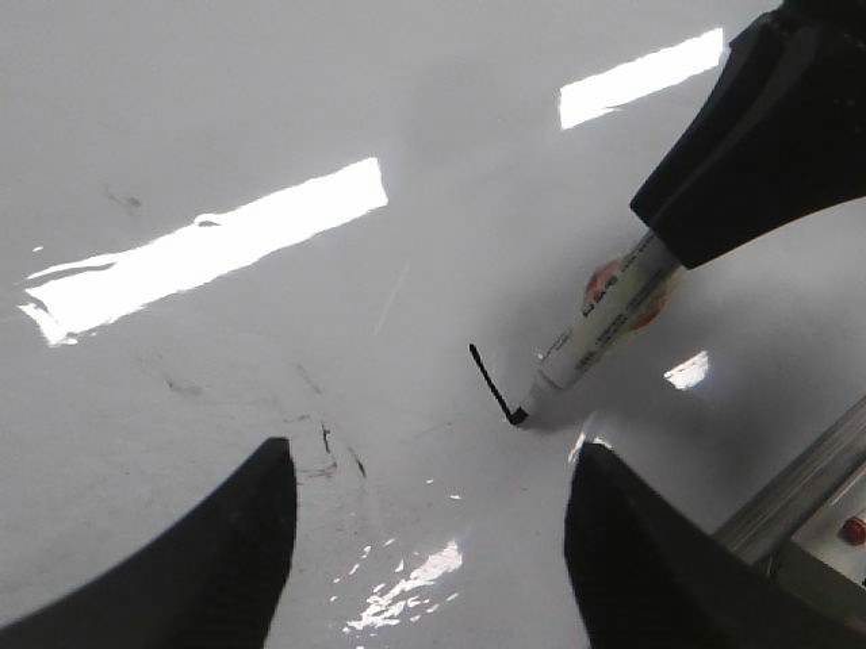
[request] Q: lateral offset of the marker at (x=617, y=300) from the end effector's fingertips.
[A] 7 cm to the left [B] 7 cm to the right
[reply] B
[request] how far forward must the claw go to be level with the marker at (x=617, y=300)
[A] 19 cm [B] 12 cm
[reply] B
